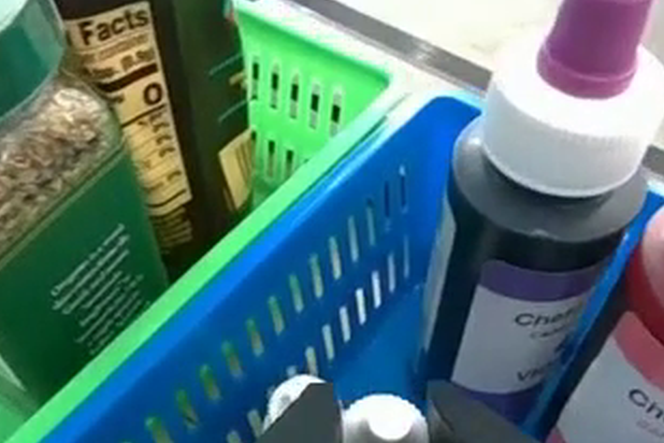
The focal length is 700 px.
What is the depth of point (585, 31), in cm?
9.9
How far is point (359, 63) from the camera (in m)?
0.18
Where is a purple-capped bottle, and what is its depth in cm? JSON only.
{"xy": [544, 186], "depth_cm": 11.2}
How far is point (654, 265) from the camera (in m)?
0.11
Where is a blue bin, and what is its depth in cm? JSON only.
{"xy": [306, 308], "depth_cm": 16.0}
